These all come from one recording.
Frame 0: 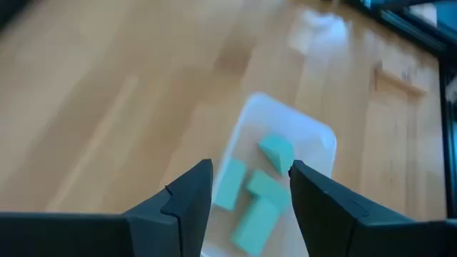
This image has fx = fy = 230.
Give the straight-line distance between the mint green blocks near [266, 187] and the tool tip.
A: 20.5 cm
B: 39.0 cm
A
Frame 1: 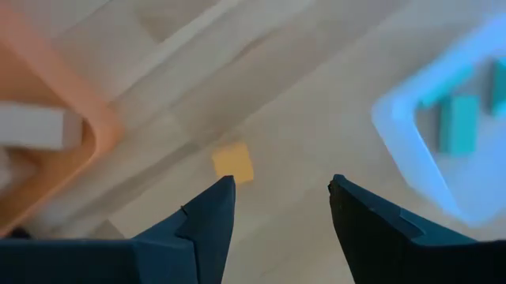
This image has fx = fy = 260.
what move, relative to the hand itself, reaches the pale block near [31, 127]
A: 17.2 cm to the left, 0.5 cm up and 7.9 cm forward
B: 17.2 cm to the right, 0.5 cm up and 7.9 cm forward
A
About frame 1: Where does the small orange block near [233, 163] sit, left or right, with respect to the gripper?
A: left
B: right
A
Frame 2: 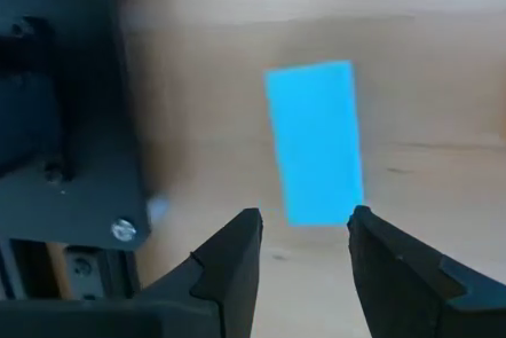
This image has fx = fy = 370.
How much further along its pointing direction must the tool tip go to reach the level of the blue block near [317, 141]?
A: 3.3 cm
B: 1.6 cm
A
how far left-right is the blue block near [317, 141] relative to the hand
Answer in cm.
0.9 cm to the right
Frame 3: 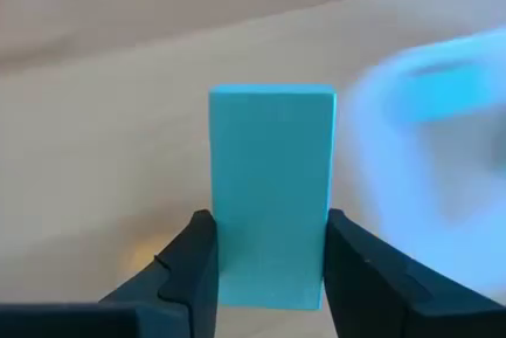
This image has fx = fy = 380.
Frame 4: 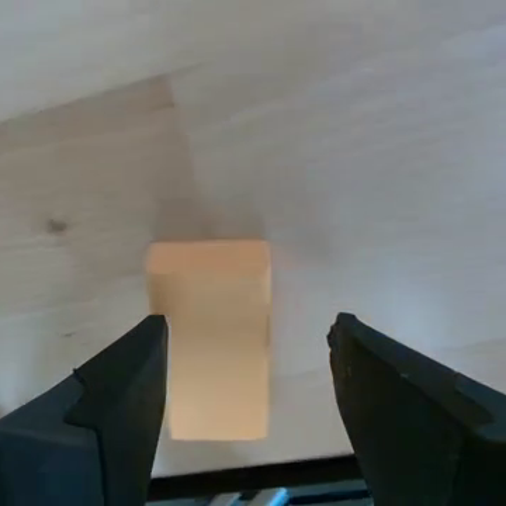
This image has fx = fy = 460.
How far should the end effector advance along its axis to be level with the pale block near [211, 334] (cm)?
0.6 cm
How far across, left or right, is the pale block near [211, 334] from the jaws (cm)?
0.7 cm to the left
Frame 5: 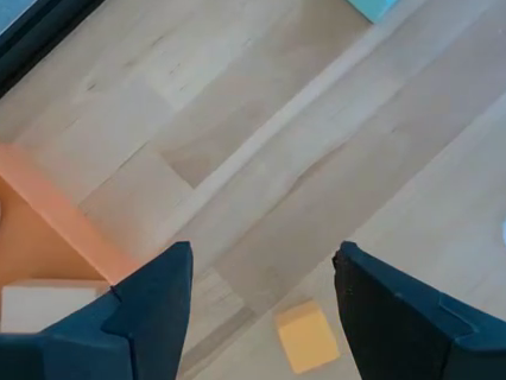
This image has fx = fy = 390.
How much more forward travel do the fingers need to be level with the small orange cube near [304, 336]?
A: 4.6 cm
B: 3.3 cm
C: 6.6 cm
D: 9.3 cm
D
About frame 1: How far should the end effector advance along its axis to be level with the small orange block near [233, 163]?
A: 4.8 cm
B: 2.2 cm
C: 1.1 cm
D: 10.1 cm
D
